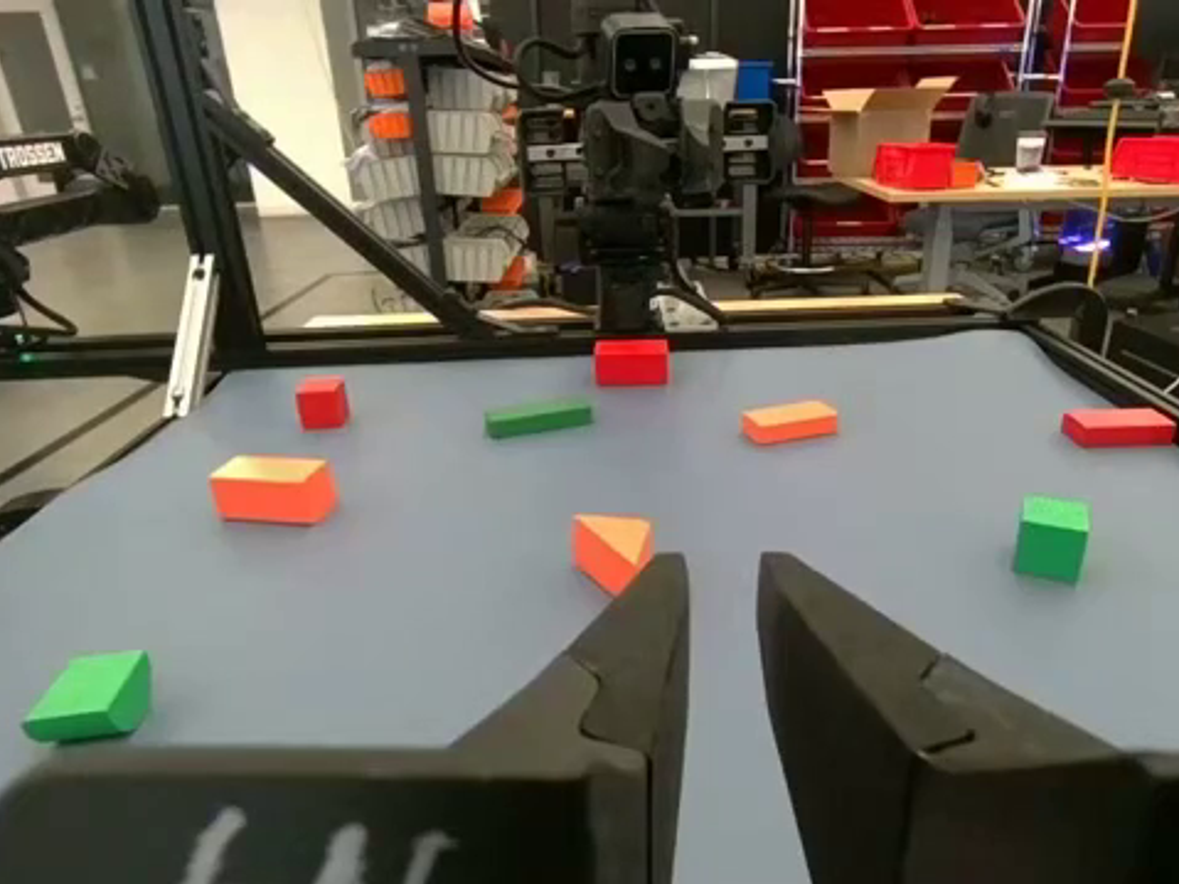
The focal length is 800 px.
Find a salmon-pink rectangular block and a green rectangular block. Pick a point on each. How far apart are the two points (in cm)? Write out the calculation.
Salmon-pink rectangular block: pixel (271, 488), depth ≈ 43.7 cm
Green rectangular block: pixel (559, 414), depth ≈ 55.5 cm
Offset across the image ≈ 15.4 cm
Depth offset = 55.5 - 43.7 = 11.8 cm
Total distance = √(offset across the image² + depth offset²) = √(15.4² + 11.8²) = 19.4 cm
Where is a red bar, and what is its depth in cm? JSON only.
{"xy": [1140, 427], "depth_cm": 50.4}
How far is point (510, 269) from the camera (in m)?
2.838
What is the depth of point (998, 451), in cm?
51.4
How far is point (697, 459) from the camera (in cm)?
51.4
